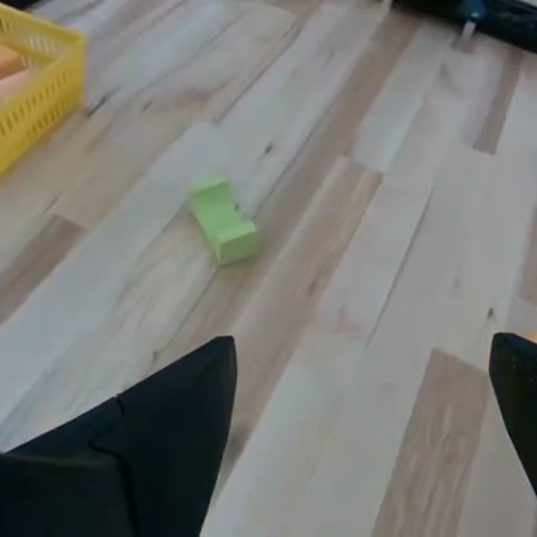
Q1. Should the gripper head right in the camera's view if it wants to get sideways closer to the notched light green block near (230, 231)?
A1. No

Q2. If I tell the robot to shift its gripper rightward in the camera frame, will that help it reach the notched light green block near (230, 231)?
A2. No

